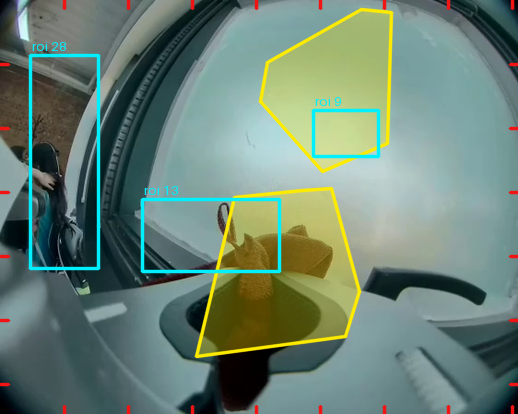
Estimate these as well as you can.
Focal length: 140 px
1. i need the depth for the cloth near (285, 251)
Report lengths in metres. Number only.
0.104
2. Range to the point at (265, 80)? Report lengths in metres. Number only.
0.158
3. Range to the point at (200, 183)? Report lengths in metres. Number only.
0.185
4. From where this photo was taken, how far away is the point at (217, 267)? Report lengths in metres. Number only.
0.106
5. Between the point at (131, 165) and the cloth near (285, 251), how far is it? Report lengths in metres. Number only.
0.304
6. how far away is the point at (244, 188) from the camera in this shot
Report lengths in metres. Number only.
0.157
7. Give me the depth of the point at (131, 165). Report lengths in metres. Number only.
0.204
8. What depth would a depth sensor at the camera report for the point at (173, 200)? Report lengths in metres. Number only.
0.207
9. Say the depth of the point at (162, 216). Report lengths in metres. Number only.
0.217
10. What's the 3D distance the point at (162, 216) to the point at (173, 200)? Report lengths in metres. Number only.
0.042
